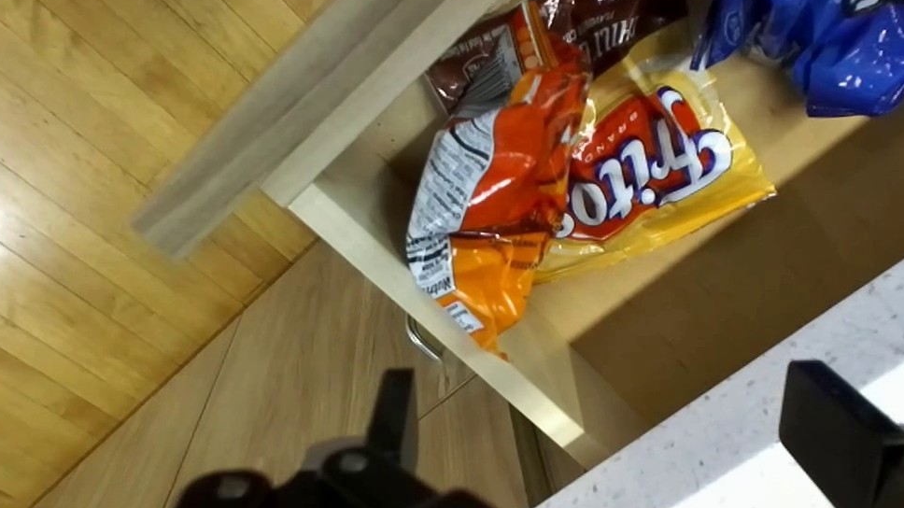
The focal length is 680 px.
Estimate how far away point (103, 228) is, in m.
1.039
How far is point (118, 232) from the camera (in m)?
1.041
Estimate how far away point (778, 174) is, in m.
0.321
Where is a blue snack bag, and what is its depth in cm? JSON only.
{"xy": [858, 38], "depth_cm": 25.1}
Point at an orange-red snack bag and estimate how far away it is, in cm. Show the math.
Location: (488, 208)
Endpoints: (433, 145), (565, 200)
Span in pixels = sqrt((565 - 433)^2 + (200 - 145)^2) = 143 px
Real span ≈ 5.1 cm
Distance from the camera = focal length * real span / span in pixels = 680 * 5.1 / 143 = 24.3 cm
